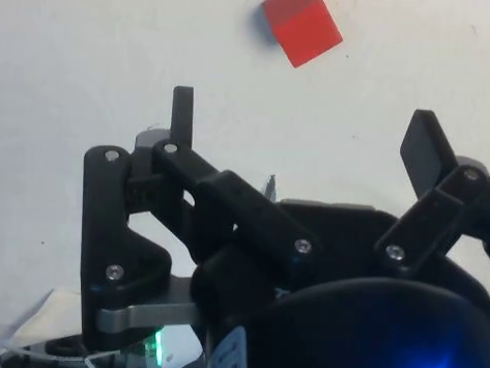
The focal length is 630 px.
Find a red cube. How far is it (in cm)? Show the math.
Location: (303, 20)
Opposite edges: (272, 36), (326, 7)
Size in the image = sqrt((326 - 272)^2 + (36 - 7)^2) = 61 px
Real size ≈ 5.1 cm
Depth = focal length * real size / size in the image = 630 * 5.1 / 61 = 52.7 cm
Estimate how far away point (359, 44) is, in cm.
62.2
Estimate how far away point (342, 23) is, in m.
0.605
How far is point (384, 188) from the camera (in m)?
0.764
